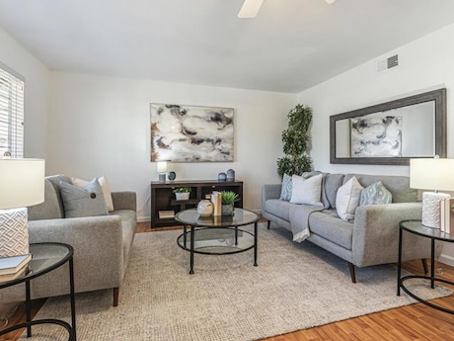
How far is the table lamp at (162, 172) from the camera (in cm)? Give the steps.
Edges: (162, 161), (162, 182)
Real span ≈ 34.2 cm
Apparent span = 182 - 161 = 21 px
Focal length ≈ 260 px
Depth = focal length * real span / apparent span = 260 * 34.2 / 21 = 423.4 cm
